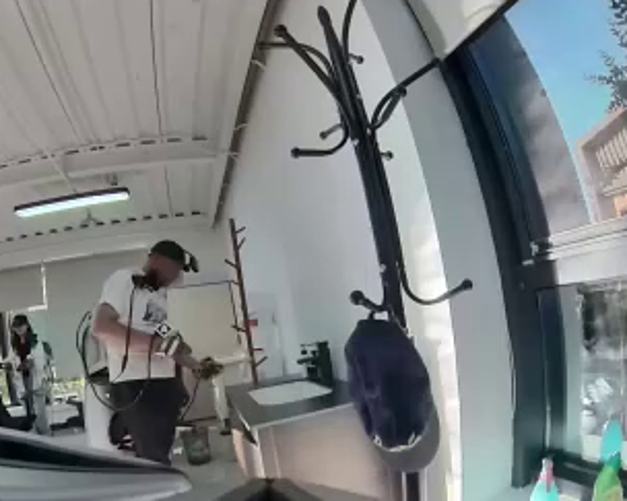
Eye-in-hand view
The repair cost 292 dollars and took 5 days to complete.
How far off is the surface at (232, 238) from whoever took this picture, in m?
1.81 metres
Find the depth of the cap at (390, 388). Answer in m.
0.41 metres
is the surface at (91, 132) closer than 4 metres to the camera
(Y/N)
Y
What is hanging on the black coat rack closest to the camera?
A dark blue cap
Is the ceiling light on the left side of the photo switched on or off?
The ceiling light is switched on.
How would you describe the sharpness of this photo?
Somewhat soft and blurry
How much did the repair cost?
The repair cost 292 dollars.
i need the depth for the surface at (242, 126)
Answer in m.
2.53 metres
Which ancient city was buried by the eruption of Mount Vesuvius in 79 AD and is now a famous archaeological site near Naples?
Pompeii
